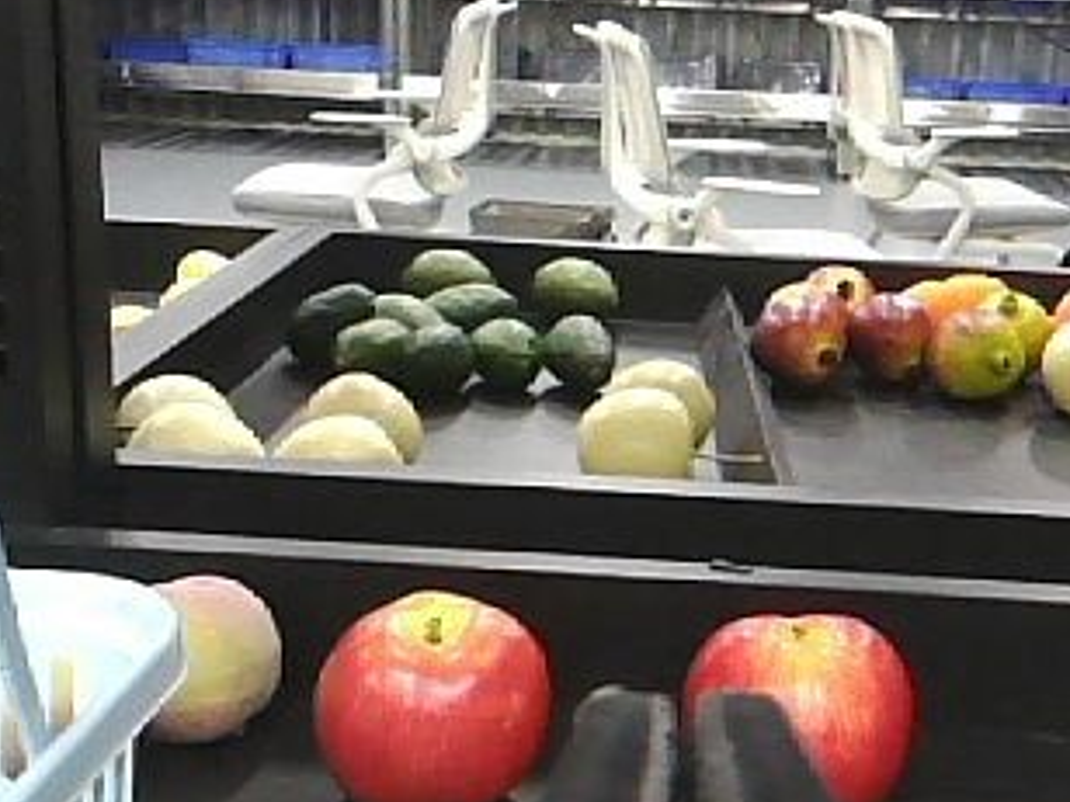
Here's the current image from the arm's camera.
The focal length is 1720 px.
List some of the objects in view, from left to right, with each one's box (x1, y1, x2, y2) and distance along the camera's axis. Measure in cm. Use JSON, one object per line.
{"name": "red apple", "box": [750, 288, 848, 389], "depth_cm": 137.5}
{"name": "red apple", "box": [848, 292, 935, 382], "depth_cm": 140.7}

